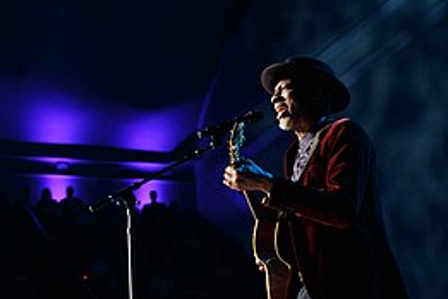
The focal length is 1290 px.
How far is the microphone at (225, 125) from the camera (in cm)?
429.3
